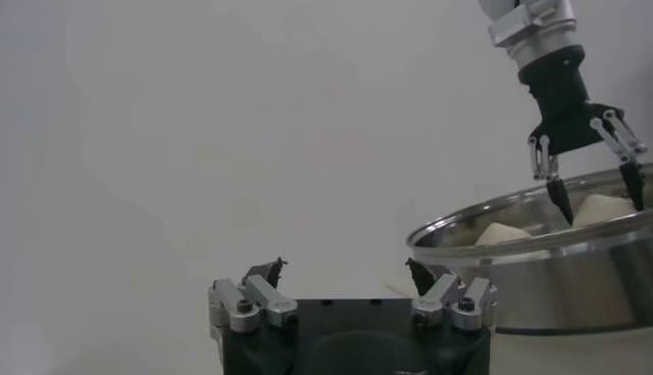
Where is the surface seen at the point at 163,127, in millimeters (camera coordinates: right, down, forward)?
(-286, -115, 589)

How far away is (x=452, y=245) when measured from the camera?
0.449m

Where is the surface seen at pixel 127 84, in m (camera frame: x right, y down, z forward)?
(-0.347, -0.189, 0.580)

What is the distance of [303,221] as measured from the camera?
63.6 cm

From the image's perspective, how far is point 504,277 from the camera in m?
0.256

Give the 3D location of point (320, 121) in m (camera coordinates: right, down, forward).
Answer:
(-0.011, -0.138, 0.655)

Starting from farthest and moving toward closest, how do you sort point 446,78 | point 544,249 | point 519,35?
point 446,78, point 519,35, point 544,249

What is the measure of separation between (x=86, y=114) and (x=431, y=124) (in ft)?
2.121

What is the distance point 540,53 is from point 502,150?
404 mm

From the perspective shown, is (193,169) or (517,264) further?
(193,169)

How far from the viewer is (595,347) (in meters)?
0.232

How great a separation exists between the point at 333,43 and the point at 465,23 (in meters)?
0.318

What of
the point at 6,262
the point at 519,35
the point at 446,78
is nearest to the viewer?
the point at 519,35

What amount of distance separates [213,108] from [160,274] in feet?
1.007

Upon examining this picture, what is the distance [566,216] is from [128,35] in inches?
28.89

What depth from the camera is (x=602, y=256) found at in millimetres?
225

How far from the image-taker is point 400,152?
27.25 inches

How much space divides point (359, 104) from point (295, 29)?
19.3 centimetres

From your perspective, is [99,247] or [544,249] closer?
[544,249]

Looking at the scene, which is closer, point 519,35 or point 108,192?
point 519,35

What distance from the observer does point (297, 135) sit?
0.642 m

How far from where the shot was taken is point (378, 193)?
67.3 centimetres

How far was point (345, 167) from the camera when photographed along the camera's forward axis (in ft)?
2.164
